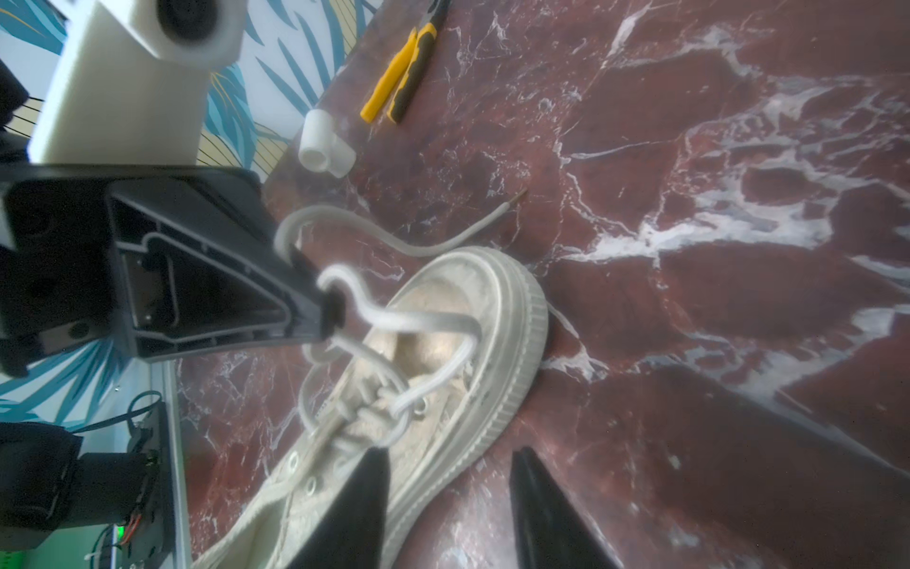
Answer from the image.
wrist-cam vertical offset from the tool axis to the marble: Up: 3.0 inches.
wrist-cam vertical offset from the tool axis to the white pipe fitting: Up: 1.8 inches.
the shoe near x=434, y=384 horizontal offset from tool tip: Left: 0.3 inches.
the white pipe fitting ahead of fingertips along the approach axis: 12.2 inches.
sensor-to-shoe near x=434, y=384 distance: 6.0 inches.
fingers to the marble forward along the gripper's pointing direction: 5.4 inches.
